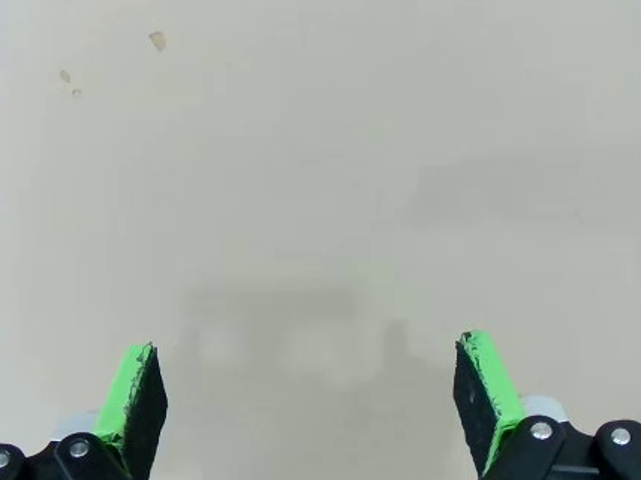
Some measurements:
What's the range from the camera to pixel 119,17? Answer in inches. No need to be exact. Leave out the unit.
10

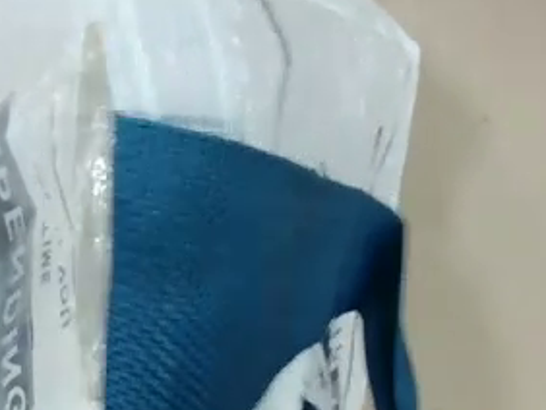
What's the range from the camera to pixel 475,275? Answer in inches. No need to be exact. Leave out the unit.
14

